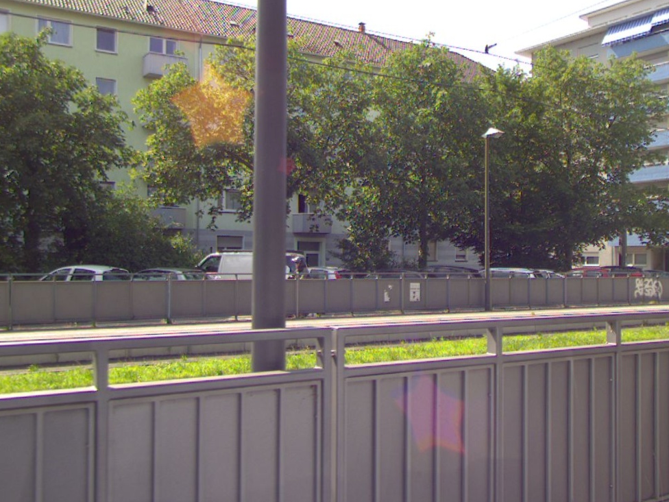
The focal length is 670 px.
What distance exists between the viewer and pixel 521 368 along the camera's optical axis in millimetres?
9149

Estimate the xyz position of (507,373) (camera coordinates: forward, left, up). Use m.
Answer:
(8.61, -2.22, -1.51)

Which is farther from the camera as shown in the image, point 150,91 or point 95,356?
point 150,91

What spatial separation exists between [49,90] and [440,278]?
14.5 metres

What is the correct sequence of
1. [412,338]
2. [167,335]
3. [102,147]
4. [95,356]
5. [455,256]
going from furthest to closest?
[455,256] > [102,147] > [412,338] > [167,335] > [95,356]

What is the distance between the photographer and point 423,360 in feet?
32.0

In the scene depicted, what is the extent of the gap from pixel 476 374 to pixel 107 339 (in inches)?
226

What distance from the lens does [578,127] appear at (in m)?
34.1

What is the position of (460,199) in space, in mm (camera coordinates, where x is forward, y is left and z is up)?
(28868, -5448, 2125)

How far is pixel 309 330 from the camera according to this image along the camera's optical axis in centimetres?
1233

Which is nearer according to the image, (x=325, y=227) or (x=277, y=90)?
(x=277, y=90)

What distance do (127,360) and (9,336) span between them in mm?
1922

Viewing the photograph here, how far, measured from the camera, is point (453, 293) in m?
17.2

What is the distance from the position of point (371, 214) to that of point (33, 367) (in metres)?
23.3

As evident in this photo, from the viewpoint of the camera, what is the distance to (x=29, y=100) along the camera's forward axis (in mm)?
22411

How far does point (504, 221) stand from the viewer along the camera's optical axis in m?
31.4

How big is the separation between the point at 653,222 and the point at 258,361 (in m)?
28.4

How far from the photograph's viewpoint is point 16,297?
12.2m

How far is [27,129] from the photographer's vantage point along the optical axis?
22548 mm

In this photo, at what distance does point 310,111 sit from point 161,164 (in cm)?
604

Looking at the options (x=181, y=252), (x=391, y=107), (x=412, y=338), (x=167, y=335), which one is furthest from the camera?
(x=391, y=107)

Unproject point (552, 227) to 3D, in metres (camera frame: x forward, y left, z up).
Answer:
(34.11, -11.11, 1.16)

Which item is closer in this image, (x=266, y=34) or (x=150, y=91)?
(x=266, y=34)
